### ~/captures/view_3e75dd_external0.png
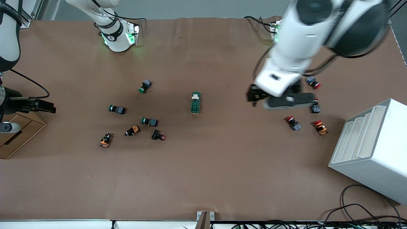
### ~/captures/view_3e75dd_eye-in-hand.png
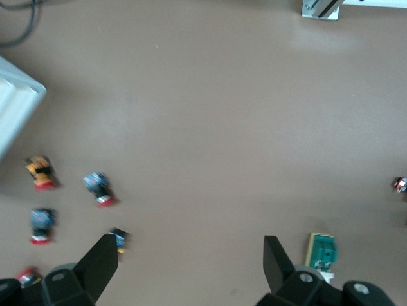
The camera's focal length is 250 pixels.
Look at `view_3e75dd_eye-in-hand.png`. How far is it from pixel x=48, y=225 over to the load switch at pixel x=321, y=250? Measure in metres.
0.619 m
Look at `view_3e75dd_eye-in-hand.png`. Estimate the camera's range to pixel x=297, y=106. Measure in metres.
0.566 m
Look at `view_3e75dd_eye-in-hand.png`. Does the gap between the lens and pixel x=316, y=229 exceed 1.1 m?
No
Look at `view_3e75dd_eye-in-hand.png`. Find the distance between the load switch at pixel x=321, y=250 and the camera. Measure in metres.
0.532 m
